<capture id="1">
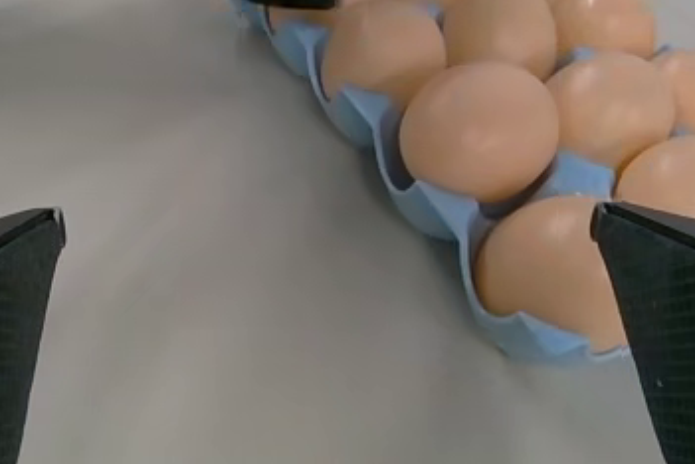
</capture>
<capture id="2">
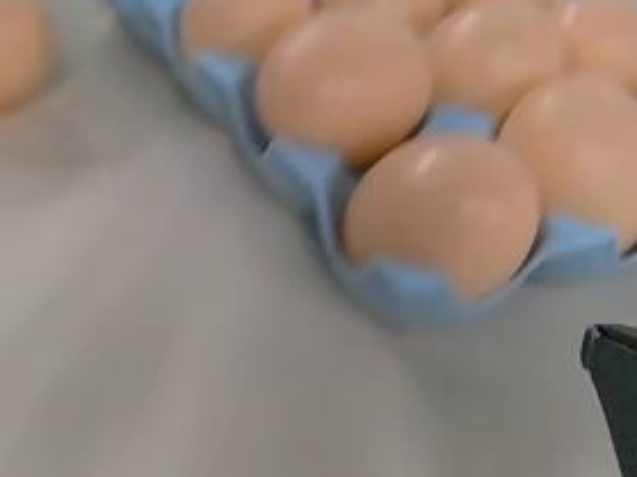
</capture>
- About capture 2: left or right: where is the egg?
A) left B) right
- B) right
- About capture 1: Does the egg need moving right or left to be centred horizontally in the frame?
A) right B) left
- B) left
